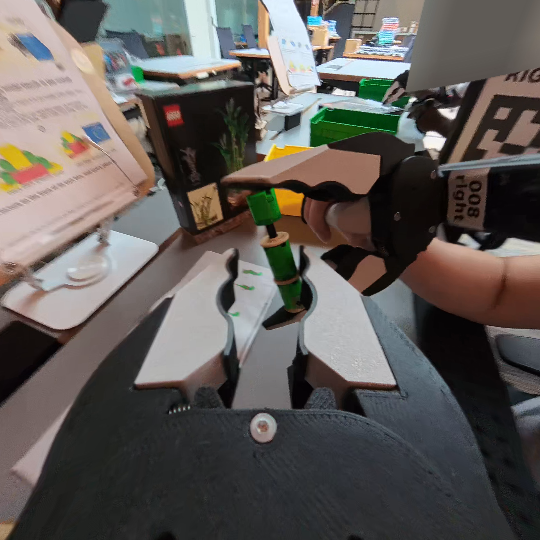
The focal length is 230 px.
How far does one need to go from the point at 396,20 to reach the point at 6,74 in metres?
6.664

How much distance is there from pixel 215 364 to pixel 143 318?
0.365 metres

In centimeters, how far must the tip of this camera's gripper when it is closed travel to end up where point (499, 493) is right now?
33.2

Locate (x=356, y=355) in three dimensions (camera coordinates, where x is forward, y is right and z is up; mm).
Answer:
(69, 26, -26)

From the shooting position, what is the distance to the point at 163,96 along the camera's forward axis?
0.320 metres

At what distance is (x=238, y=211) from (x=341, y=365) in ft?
1.660

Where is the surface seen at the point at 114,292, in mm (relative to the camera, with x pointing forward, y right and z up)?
(413, -284, -41)

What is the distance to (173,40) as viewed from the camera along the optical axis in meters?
4.470

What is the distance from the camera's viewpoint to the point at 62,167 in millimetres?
306

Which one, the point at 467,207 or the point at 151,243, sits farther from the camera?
the point at 151,243

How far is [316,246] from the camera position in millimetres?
509

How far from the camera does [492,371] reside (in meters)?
0.304

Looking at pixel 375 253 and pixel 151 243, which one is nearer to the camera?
pixel 375 253

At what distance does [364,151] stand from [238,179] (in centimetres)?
8.1

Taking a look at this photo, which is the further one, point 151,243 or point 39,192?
point 151,243

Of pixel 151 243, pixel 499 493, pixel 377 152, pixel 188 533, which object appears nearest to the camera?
pixel 188 533

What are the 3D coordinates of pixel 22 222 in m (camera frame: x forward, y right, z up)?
(0.274, -0.299, 0.058)

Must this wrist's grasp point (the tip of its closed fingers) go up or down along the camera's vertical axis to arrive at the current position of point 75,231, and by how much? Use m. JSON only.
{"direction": "up", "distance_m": 0.038}

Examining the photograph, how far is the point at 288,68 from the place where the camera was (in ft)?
3.604

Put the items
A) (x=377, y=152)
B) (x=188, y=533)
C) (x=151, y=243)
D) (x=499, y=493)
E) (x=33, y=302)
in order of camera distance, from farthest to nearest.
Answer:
(x=151, y=243) → (x=33, y=302) → (x=499, y=493) → (x=377, y=152) → (x=188, y=533)

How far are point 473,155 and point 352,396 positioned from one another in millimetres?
688

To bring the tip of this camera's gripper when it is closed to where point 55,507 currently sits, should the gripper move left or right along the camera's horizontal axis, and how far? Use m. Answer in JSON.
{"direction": "left", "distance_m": 0.040}

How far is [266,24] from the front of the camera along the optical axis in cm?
461.4

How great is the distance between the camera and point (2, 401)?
297mm

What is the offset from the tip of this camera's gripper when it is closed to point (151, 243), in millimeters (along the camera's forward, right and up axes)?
(344, -260, 45)

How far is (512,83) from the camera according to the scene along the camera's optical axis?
41.7cm

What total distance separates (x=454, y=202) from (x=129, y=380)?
216 millimetres
